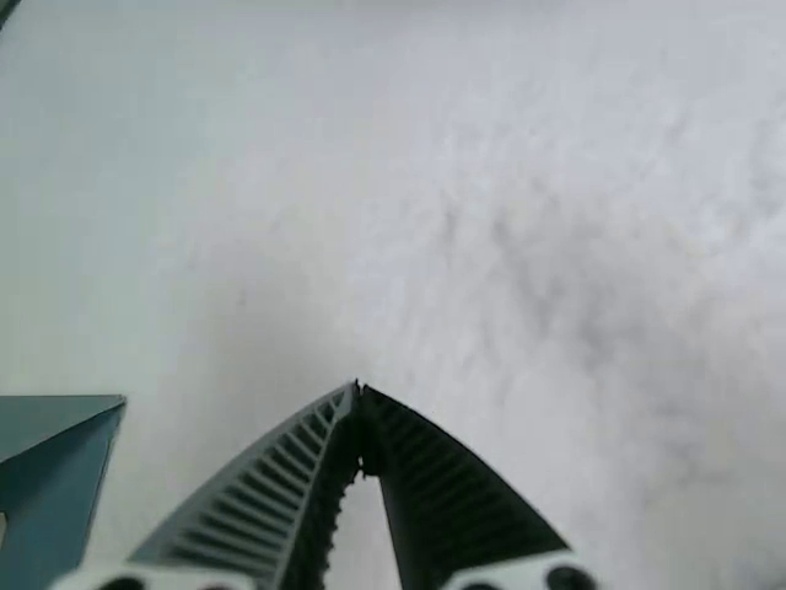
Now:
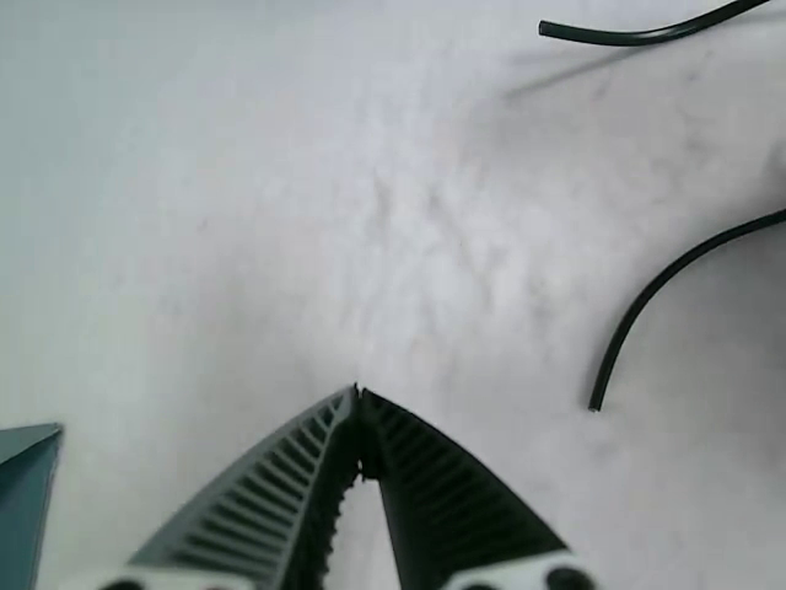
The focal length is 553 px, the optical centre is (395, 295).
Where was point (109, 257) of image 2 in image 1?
[182, 247]
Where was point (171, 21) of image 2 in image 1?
[257, 33]
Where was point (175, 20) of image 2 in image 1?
[261, 32]
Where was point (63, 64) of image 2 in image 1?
[151, 63]
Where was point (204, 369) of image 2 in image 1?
[263, 360]
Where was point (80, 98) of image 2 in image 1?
[165, 97]
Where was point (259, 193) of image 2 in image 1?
[328, 201]
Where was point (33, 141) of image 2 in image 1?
[118, 132]
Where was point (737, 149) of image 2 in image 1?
out of view
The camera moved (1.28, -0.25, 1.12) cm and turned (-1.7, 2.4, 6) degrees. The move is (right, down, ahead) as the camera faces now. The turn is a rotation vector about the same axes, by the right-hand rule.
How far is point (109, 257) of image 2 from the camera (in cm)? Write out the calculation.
Same point in image 1: (182, 247)
Lens distortion: small
With the camera's turn undone = (182, 247) rotated by (1.7, -2.4, -6) degrees = (150, 254)
Disparity in x = 150 − 109 = 41 px
Pixels from centre = 150 − 395 = -245 px
Depth = (focal length × move right − pixels from centre × move ahead) / disparity = (553 × 1.28 − (-245) × 1.12) / 41 = (707.84 − (-274.4)) / 41 = 982.24 / 41 = 24.0 cm
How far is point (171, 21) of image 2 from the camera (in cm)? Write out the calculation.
Same point in image 1: (257, 33)
Lens distortion: small
With the camera's turn undone = (257, 33) rotated by (1.7, -2.4, -6) degrees = (202, 27)
Disparity in x = 202 − 171 = 31 px
Pixels from centre = 202 − 395 = -193 px
Depth = (focal length × move right − pixels from centre × move ahead) / disparity = (553 × 1.28 − (-193) × 1.12) / 31 = (707.84 − (-216.16)) / 31 = 924 / 31 = 29.8 cm
